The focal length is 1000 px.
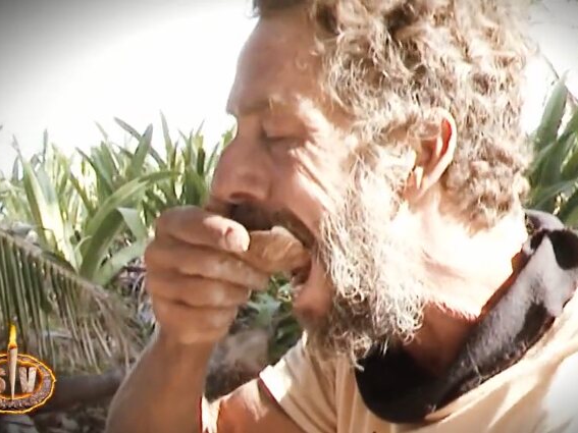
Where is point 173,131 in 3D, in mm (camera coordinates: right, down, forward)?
(-114, -84, 1001)

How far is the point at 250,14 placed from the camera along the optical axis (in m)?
0.95

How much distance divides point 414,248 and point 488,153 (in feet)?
0.38

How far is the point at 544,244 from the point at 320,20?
30cm

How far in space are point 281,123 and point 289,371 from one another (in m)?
0.27

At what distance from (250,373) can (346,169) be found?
0.24 meters

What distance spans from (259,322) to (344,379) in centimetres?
12

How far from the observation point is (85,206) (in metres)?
0.99

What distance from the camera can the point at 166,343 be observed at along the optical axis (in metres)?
0.97

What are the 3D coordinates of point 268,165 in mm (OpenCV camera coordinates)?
(-19, -47, 919)

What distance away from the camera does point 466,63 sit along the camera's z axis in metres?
0.92

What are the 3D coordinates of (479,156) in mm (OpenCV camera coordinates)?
(180, -57, 942)

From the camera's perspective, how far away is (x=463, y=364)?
0.92 metres

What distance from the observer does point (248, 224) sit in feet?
2.99

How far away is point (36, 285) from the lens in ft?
3.26

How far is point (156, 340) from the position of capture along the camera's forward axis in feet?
3.20

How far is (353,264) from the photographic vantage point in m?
0.92

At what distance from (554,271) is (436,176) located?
0.46 feet
